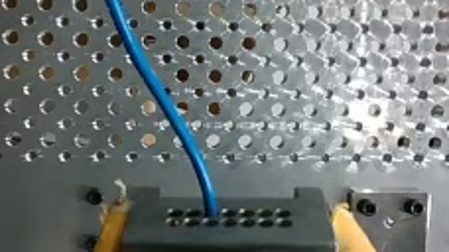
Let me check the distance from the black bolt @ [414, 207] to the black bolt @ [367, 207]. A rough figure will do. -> 3 cm
